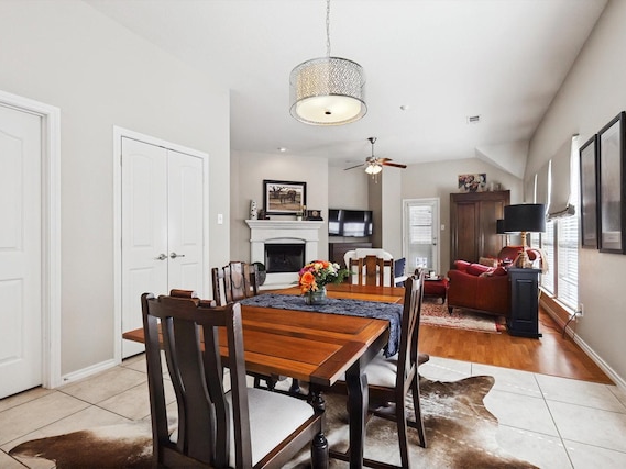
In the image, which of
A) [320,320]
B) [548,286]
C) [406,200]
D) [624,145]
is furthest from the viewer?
[406,200]

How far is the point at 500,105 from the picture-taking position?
14.7ft

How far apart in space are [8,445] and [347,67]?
2.75 metres

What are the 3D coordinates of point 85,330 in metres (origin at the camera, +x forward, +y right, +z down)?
(2.68, -1.75, 0.74)

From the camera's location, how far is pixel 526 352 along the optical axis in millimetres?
3098

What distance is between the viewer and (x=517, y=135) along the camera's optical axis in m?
5.83

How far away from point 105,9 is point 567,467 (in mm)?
4210

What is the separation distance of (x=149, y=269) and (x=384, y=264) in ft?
7.05

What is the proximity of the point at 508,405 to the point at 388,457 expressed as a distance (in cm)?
101

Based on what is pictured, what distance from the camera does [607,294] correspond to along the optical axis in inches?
99.9

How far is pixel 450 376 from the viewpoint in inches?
101

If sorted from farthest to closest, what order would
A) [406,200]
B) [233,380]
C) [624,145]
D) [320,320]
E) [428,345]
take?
1. [406,200]
2. [428,345]
3. [624,145]
4. [320,320]
5. [233,380]

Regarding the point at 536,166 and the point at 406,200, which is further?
the point at 406,200

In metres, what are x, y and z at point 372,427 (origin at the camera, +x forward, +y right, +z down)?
(1.88, 0.34, 1.09)

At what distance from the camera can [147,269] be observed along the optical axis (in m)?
3.17

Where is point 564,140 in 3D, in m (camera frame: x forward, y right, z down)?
(3.72, 2.90, -1.09)

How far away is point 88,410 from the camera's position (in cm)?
216

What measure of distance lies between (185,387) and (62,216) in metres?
2.14

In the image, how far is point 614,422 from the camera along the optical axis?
188 cm

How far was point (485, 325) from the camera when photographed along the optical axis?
4.02m

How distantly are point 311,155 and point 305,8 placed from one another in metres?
4.78

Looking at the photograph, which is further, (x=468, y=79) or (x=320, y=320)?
(x=468, y=79)

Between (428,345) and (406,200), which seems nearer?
(428,345)
